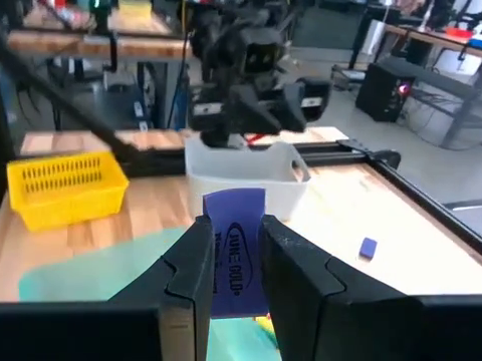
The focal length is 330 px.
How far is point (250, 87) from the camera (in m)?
0.404
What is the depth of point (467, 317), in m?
0.034
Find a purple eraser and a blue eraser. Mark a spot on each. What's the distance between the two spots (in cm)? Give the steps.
Purple eraser: pixel (233, 206), depth ≈ 10.7 cm
Blue eraser: pixel (369, 245), depth ≈ 51.1 cm
Gap in the image plane ≈ 26.1 cm
Depth gap = 51.1 − 10.7 = 40.4 cm
Straight-line distance = √(gap in the image plane² + depth gap²) = √(26.1² + 40.4²) = 48.1 cm
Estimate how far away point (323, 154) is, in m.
0.719
